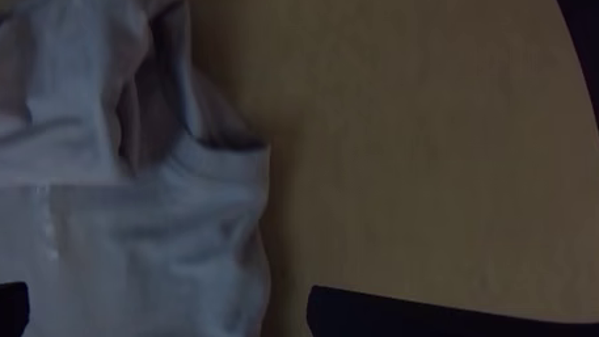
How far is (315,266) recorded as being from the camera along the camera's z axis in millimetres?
287

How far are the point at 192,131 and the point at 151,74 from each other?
0.051 meters

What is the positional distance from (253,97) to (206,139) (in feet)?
0.148

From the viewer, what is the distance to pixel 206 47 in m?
0.297

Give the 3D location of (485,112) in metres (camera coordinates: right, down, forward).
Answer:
(0.141, -0.041, 0.314)

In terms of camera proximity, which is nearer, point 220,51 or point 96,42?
point 96,42

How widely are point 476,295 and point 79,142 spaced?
0.288 m

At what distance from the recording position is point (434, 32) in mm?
317

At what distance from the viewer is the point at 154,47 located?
285 millimetres

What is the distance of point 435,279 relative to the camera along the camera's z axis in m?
0.295

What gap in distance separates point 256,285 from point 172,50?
6.29 inches

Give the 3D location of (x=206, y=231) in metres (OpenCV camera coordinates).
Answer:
(-0.057, 0.039, 0.273)

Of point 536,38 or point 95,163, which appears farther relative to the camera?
point 536,38

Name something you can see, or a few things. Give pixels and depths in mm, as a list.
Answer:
- shirt (134,277): 271 mm

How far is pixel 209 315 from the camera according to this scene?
0.880 feet

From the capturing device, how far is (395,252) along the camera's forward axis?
0.294 metres

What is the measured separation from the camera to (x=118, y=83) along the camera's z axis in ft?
0.793

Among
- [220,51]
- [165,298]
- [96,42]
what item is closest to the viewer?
[96,42]
